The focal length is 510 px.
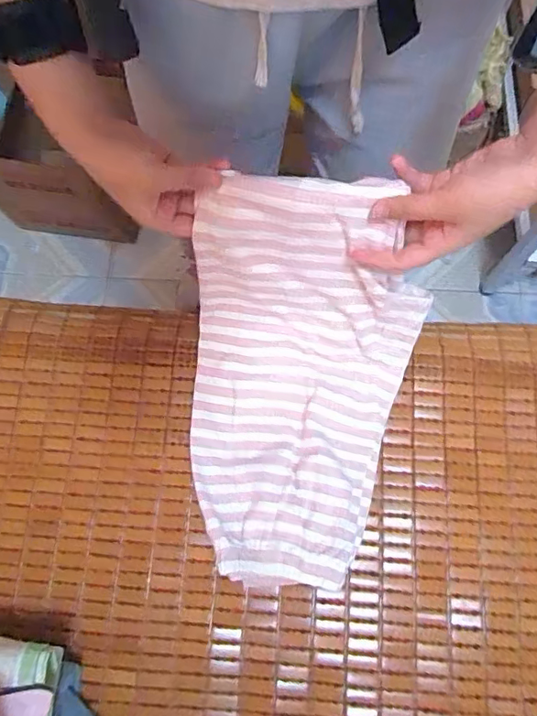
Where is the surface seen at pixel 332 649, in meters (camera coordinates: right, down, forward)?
(0.060, 0.277, 0.488)

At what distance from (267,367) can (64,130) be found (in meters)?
0.284

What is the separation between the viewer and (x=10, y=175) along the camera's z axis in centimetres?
96.9

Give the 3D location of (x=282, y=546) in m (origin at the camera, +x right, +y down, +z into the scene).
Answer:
(0.013, 0.173, 0.472)

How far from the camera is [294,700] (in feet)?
1.557

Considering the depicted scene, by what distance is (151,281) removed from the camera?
3.758 ft

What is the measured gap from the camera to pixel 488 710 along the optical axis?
18.47 inches

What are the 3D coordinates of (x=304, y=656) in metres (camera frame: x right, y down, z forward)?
(0.034, 0.282, 0.486)

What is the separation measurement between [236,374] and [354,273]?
0.173 metres

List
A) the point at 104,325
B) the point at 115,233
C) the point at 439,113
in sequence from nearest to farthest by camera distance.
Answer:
the point at 439,113 → the point at 104,325 → the point at 115,233

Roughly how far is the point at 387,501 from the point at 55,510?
337 millimetres

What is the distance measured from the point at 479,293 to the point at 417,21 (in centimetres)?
84.3

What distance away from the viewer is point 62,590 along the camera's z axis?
0.503m

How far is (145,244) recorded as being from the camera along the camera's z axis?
1.176 m

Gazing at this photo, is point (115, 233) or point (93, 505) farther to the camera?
point (115, 233)

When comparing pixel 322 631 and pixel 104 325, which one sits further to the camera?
pixel 104 325

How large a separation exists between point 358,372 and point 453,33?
1.004ft

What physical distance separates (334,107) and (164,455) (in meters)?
0.379

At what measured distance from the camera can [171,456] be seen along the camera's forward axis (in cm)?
53.2

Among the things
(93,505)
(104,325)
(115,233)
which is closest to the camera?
(93,505)

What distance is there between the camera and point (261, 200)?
0.415 metres

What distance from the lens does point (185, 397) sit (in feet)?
1.801

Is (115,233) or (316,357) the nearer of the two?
(316,357)
